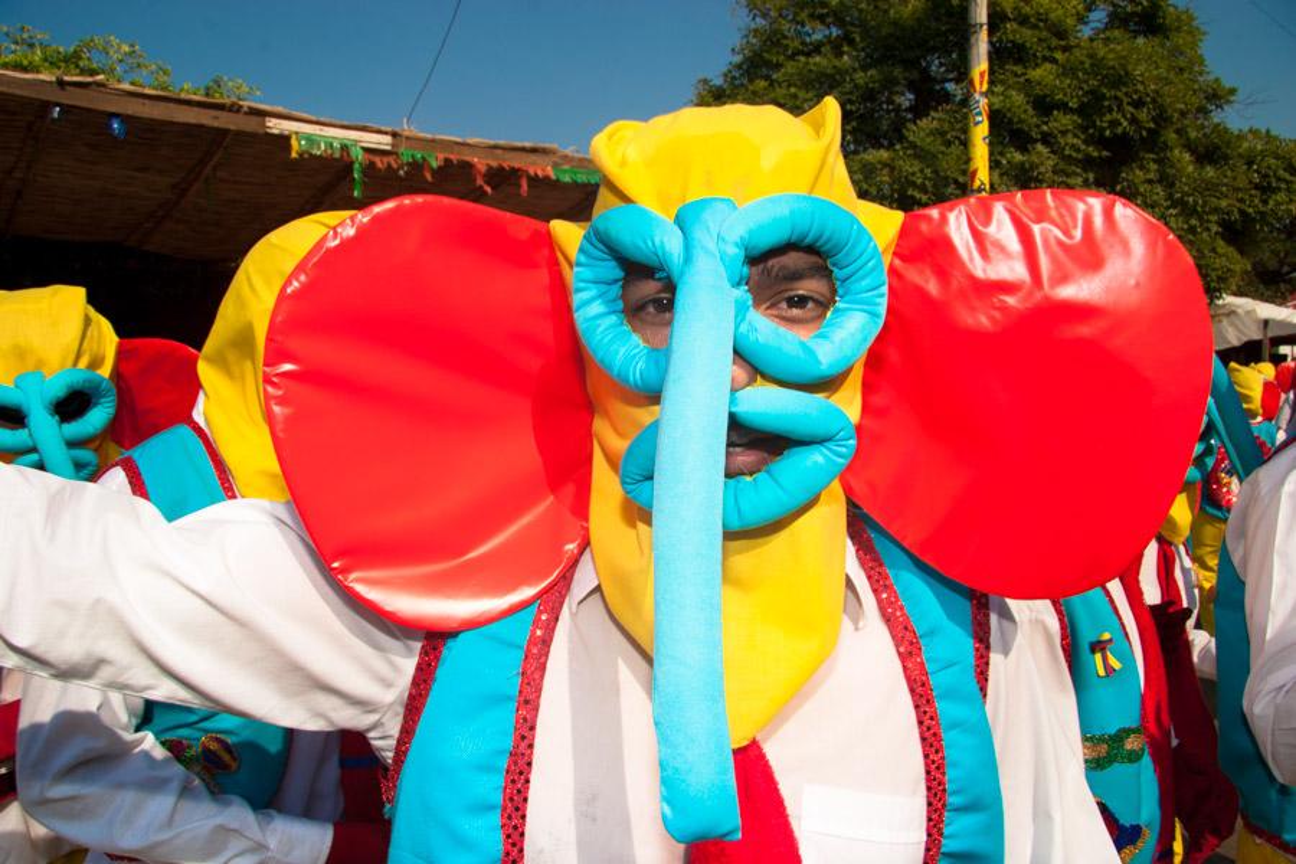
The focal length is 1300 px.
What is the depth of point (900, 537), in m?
0.626
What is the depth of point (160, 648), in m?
0.535
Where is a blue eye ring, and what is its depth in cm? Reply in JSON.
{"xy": [846, 271], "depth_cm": 58.6}
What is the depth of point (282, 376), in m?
0.576
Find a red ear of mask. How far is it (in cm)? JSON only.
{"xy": [432, 408], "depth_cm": 62.6}
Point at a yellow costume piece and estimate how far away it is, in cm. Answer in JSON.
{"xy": [799, 542], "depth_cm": 58.8}
